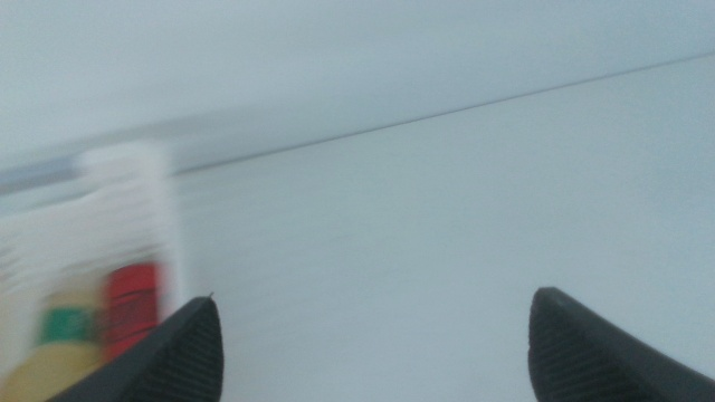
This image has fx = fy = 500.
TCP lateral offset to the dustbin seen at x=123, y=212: 0.19 meters left
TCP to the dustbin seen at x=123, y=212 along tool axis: 0.27 meters
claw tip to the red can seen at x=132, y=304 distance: 0.35 meters
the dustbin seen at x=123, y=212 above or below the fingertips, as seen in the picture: above
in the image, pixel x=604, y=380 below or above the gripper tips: below
